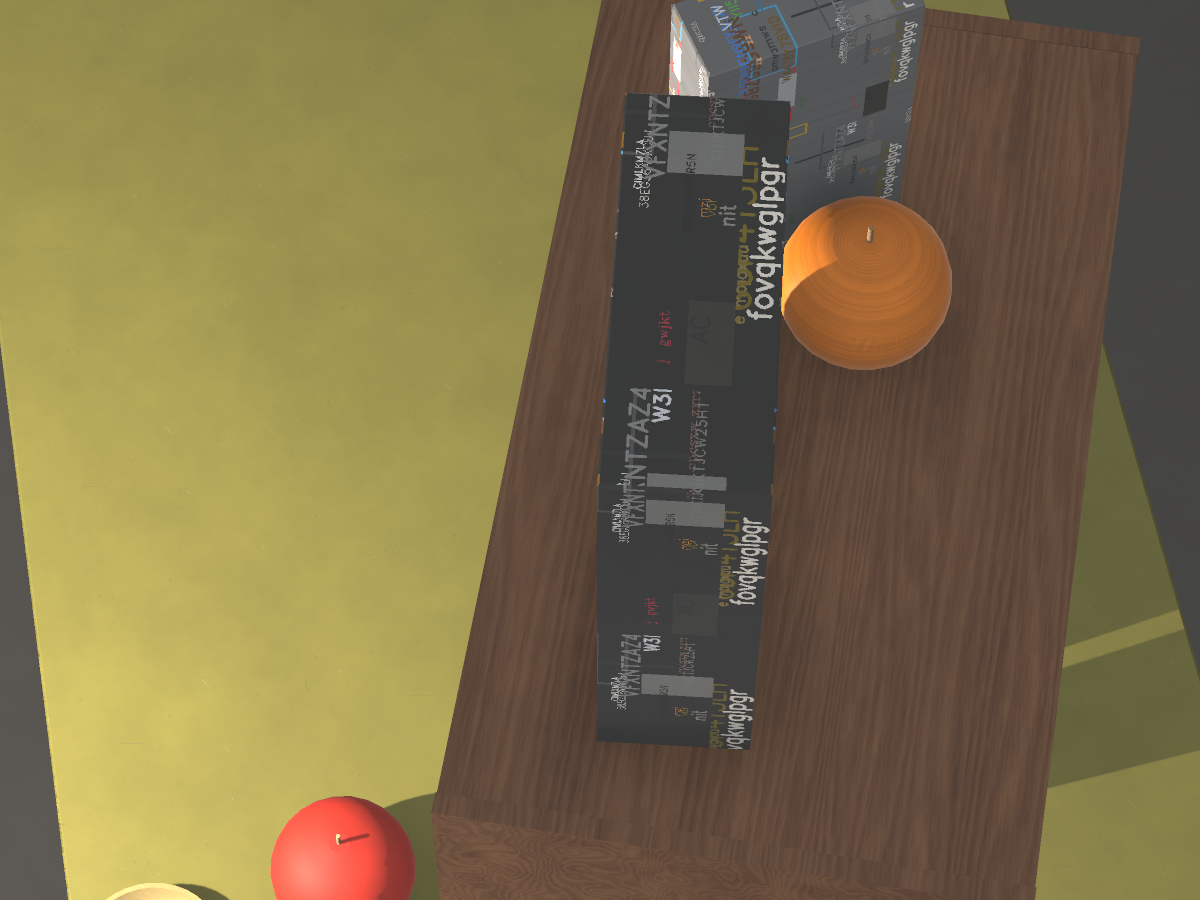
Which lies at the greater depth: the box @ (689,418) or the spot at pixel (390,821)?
The spot at pixel (390,821).
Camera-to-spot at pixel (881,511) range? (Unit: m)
1.57 meters.
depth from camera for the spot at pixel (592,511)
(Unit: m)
1.57 meters.
